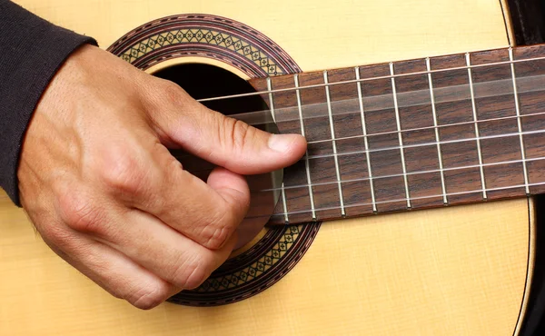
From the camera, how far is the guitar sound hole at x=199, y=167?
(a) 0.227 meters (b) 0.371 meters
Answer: (b) 0.371 meters
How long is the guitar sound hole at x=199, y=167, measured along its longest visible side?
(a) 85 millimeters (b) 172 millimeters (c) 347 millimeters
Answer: (a) 85 millimeters
